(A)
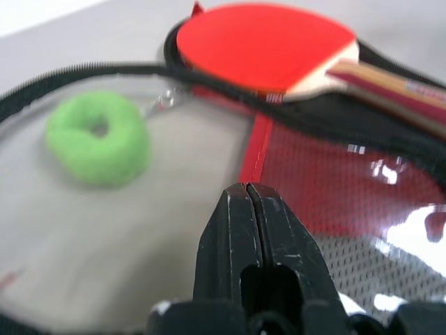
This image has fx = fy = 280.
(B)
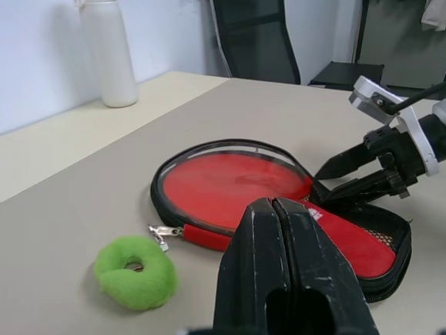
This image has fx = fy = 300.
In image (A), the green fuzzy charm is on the left.
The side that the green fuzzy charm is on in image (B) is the left.
